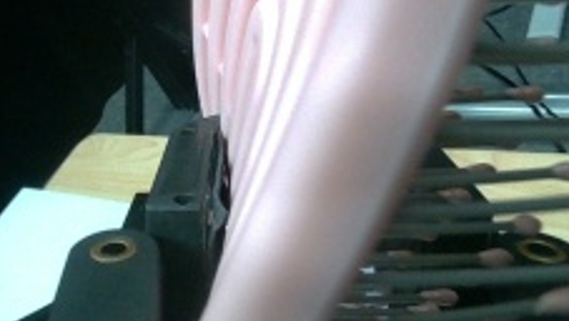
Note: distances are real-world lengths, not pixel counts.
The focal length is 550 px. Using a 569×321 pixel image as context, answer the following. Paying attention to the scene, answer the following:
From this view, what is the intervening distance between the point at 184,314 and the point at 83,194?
0.497m

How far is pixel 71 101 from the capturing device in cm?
127.7

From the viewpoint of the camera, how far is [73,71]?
4.202 feet

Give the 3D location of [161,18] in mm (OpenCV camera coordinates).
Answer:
(-335, -385, 1441)

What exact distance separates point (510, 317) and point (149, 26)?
1439 millimetres

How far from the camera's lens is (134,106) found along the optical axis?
1.419m

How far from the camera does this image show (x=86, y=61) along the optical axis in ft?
4.320

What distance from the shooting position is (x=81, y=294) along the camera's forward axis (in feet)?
0.208

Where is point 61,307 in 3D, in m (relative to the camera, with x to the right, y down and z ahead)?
(-0.026, 0.017, 0.062)

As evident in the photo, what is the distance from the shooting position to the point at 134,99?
1.417 metres

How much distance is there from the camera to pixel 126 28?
4.544 ft

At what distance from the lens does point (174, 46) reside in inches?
57.50

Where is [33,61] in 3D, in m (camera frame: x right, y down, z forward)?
(-0.565, -0.223, 1.174)

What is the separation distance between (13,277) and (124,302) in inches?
18.18

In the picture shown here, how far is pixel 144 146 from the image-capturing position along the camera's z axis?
556 millimetres

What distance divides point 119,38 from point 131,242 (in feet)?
4.680
